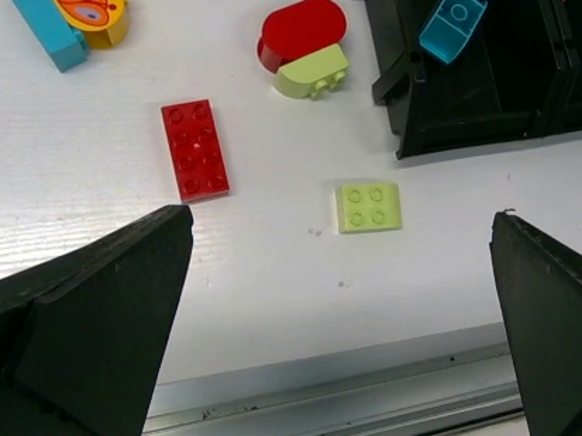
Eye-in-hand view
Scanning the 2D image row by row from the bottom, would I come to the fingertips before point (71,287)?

no

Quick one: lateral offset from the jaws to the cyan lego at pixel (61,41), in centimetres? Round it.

18 centimetres to the left

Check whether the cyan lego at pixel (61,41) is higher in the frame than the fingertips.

yes

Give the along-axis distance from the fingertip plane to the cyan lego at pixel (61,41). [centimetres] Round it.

19 centimetres

